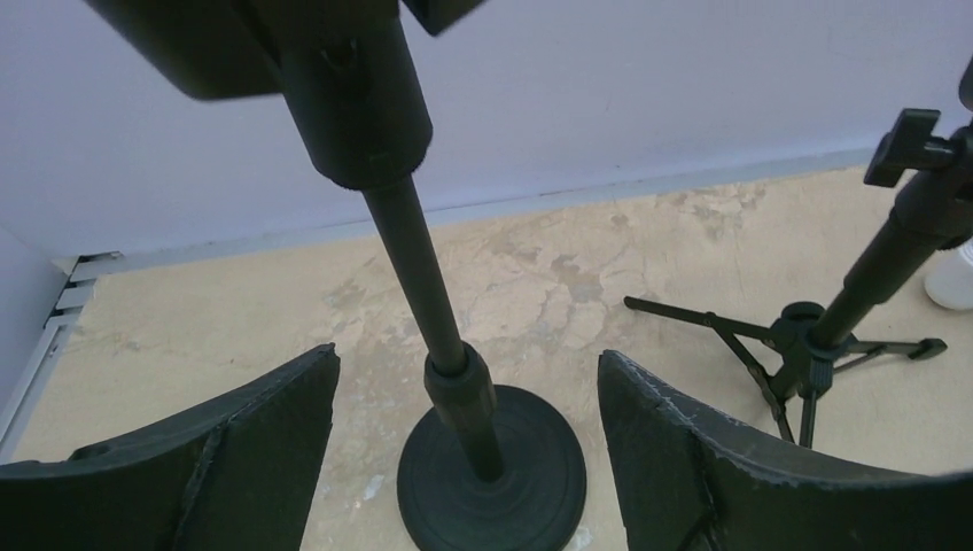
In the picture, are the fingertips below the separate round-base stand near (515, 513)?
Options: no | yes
no

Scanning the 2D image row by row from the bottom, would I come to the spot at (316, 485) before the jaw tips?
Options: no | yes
yes

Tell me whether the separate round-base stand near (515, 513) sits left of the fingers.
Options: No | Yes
No

